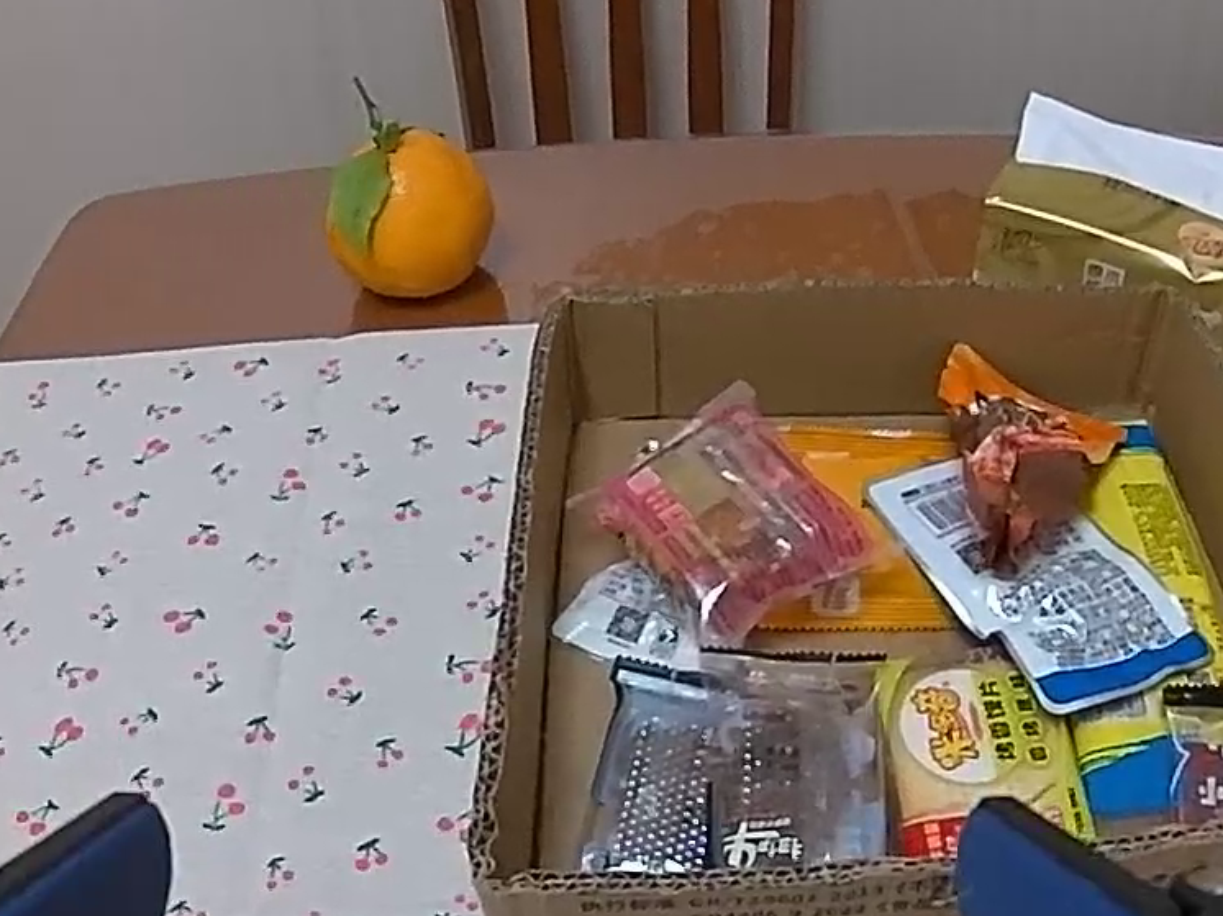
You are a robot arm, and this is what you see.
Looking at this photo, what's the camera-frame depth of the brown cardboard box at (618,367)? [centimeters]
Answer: 47.2 cm, roughly.
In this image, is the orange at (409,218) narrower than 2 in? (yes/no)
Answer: no
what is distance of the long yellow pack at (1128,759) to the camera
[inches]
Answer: 13.2 in.
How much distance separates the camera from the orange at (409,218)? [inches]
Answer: About 21.4 in.
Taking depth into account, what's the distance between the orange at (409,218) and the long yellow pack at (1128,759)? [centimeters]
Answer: About 38.1 cm.
